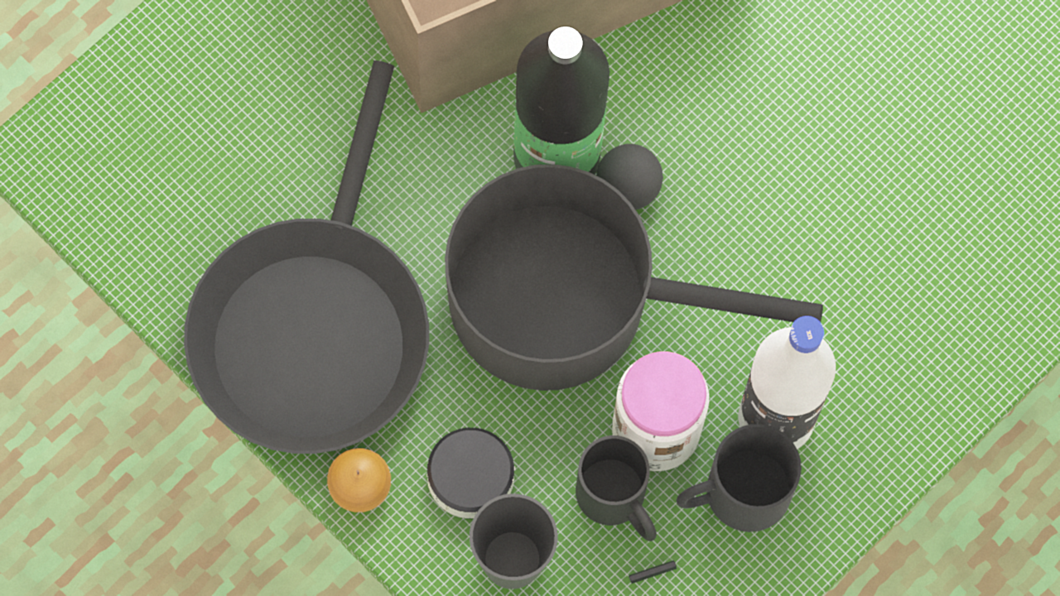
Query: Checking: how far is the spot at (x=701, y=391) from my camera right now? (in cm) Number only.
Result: 303
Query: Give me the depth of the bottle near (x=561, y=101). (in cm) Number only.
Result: 299
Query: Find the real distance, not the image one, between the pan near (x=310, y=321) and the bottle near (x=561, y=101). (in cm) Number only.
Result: 37
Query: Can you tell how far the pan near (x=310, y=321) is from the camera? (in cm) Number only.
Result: 318
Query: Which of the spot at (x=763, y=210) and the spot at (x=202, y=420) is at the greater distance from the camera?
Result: spot at (x=202, y=420)
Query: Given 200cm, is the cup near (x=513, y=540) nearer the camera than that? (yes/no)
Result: no
